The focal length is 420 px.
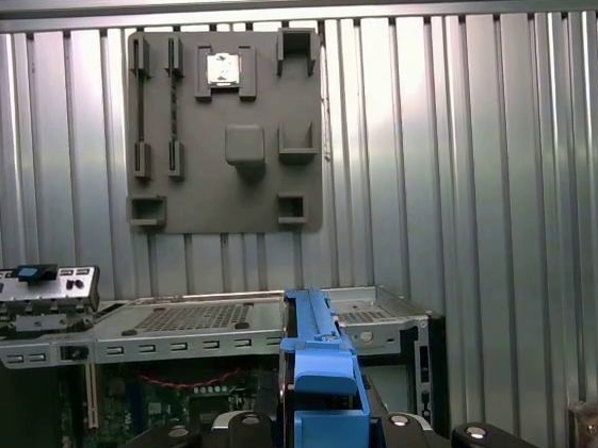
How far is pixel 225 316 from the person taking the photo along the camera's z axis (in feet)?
1.105

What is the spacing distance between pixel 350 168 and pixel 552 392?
13.64 inches

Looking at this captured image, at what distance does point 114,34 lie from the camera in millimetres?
455

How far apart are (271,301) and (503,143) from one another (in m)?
0.319

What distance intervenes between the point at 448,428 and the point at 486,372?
20.9cm

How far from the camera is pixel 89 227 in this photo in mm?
454

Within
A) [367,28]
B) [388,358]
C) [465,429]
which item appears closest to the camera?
[465,429]

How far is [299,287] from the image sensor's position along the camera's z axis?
46.7 cm

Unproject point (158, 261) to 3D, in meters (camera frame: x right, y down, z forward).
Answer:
(-0.155, 0.041, 0.458)

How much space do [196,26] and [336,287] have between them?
32.8 centimetres

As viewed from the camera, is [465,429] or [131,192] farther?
[131,192]

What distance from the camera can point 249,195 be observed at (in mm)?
459

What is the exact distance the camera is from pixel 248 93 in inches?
17.56

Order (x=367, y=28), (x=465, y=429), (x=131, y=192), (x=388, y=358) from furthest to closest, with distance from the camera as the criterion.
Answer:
(x=367, y=28)
(x=131, y=192)
(x=388, y=358)
(x=465, y=429)

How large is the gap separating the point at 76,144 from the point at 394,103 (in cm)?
35.6

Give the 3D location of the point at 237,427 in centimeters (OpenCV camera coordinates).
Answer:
(-1.6, 5.2, 10.5)

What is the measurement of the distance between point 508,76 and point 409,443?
49.2 centimetres

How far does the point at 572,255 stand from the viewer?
0.487 m

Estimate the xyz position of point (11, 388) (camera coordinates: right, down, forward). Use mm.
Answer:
(-238, 137, 337)

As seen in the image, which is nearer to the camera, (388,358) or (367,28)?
(388,358)

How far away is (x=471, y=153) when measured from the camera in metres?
0.481

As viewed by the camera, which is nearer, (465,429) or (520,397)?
(465,429)

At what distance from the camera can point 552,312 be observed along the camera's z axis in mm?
485
